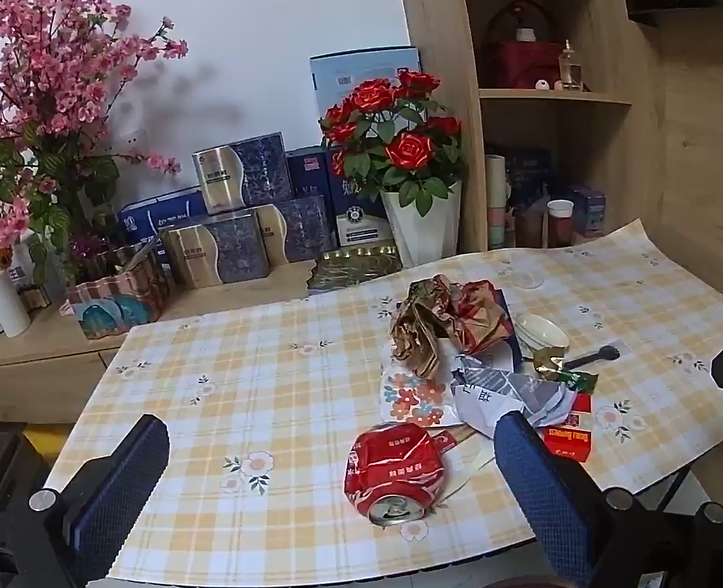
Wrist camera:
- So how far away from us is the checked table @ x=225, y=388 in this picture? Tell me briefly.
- 21.8 inches, roughly.
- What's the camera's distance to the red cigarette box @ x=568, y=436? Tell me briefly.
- It's about 14.6 inches away.
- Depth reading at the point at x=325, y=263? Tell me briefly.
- Roughly 38.7 inches.
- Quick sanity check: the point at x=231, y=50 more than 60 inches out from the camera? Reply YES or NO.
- NO
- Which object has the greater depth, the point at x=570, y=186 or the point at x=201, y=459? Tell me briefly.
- The point at x=570, y=186 is the farther one.
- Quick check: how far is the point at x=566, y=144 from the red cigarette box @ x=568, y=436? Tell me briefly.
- They're about 37.3 inches apart.
